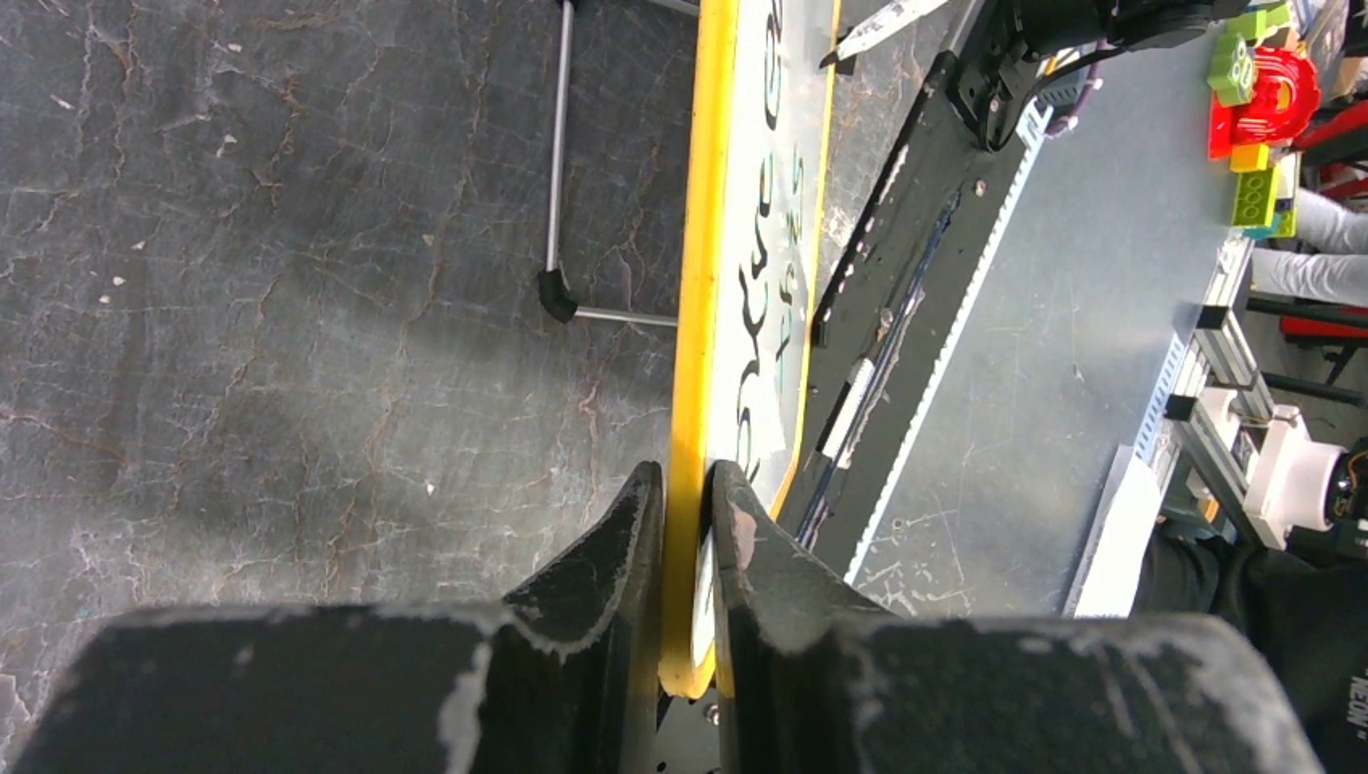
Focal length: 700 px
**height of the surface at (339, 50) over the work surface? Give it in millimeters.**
0

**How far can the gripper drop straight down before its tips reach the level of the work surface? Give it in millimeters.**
186

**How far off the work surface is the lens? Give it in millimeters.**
304

